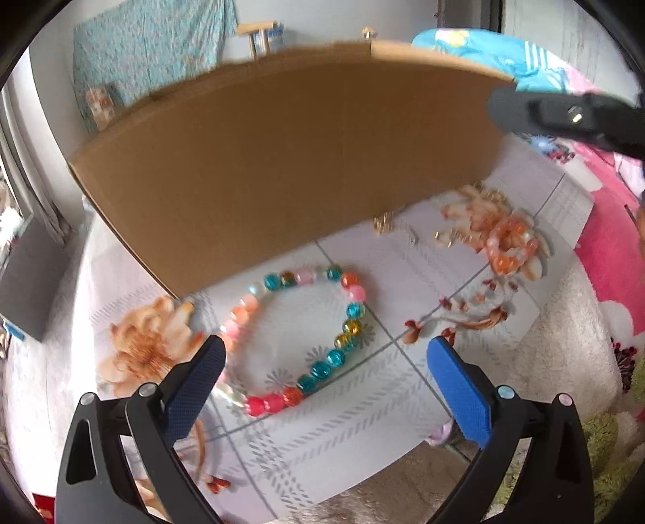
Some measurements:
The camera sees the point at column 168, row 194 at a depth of 10 cm.
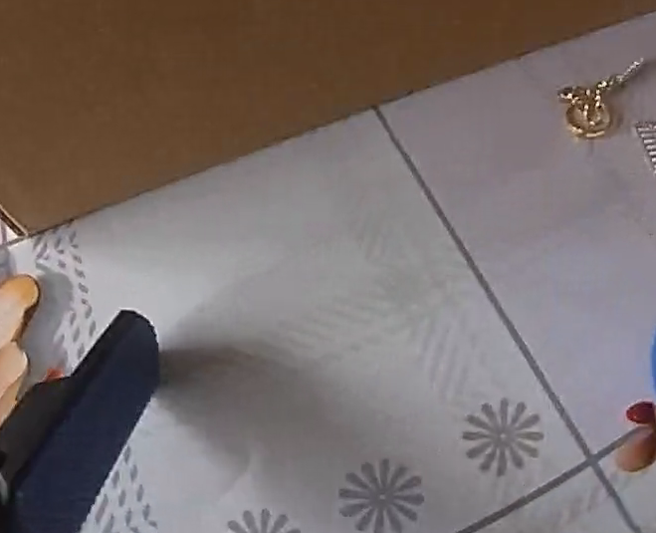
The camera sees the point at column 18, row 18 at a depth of 9 cm.
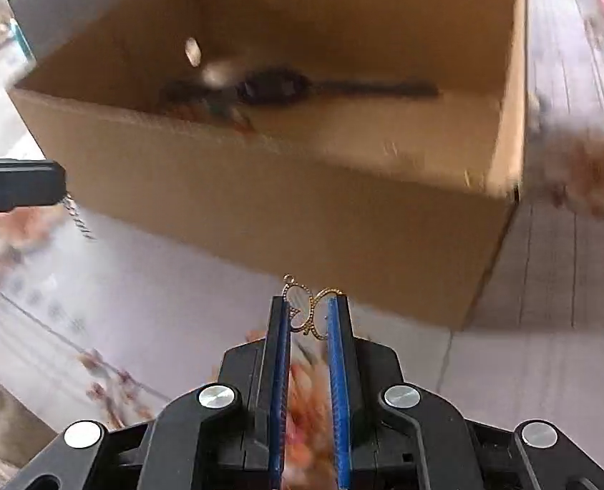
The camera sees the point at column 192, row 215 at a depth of 23 cm.
